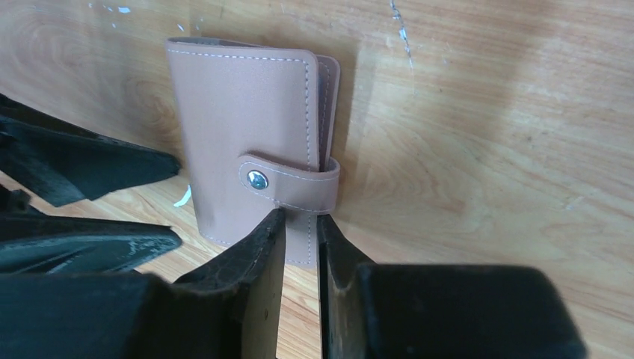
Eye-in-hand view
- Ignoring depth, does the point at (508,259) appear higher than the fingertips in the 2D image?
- No.
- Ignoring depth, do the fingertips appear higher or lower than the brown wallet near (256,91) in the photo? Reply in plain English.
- The fingertips are lower in the photo.
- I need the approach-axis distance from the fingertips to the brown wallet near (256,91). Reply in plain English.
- Roughly 0.023 m ahead of the tips.
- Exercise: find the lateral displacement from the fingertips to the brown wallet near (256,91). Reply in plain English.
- Close to 0.016 m left.
